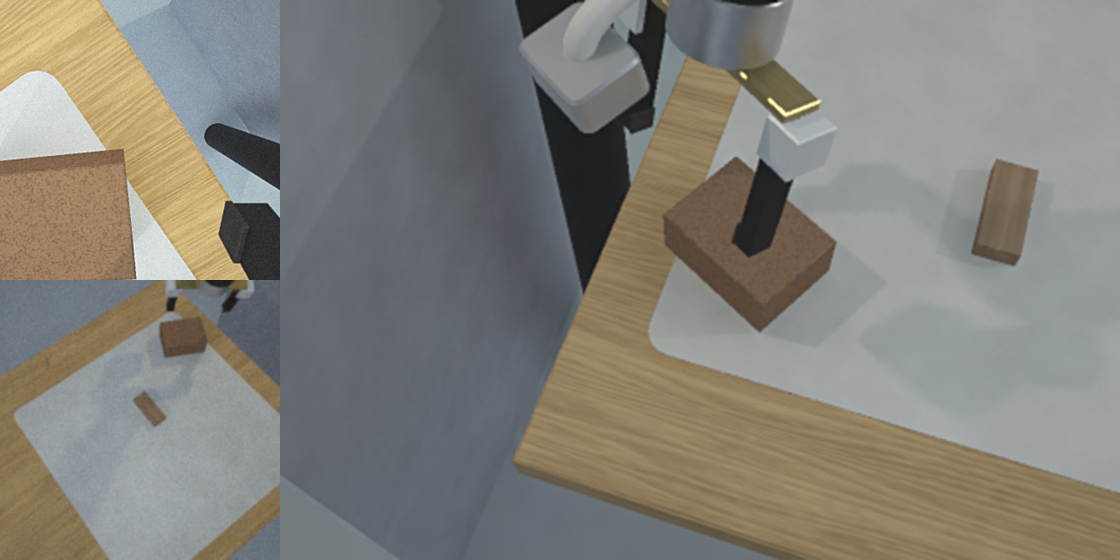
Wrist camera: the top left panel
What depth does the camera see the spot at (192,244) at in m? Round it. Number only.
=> 0.20
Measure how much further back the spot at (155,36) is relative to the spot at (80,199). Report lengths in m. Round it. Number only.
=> 0.94
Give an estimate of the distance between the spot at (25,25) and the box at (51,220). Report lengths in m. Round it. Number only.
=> 0.11
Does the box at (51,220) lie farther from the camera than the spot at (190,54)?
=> no
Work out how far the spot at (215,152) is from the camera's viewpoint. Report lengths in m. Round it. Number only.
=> 1.17
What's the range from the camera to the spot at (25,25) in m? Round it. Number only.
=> 0.17
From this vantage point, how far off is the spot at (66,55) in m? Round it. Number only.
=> 0.18
